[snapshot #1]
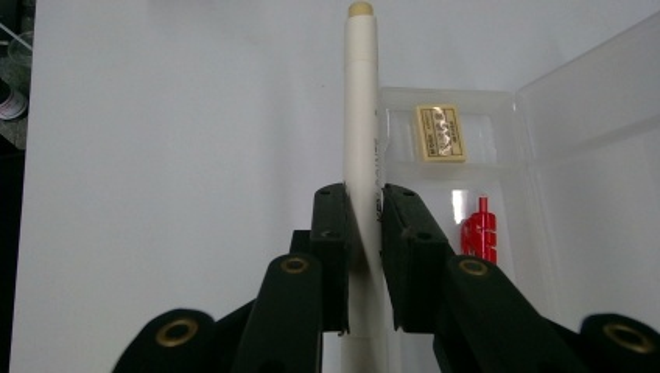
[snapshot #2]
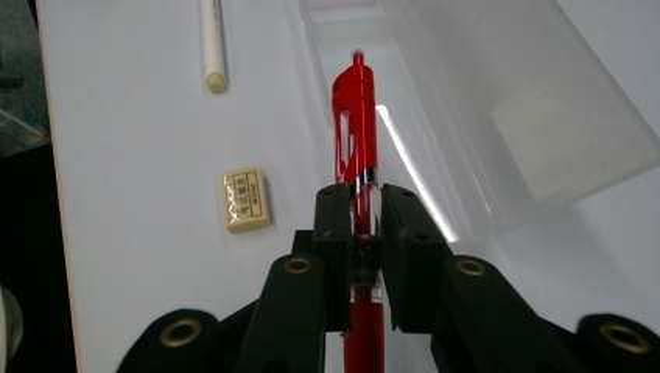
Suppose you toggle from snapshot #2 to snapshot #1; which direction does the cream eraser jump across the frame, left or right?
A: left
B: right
B
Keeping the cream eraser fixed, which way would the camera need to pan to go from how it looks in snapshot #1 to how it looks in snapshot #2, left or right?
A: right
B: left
A
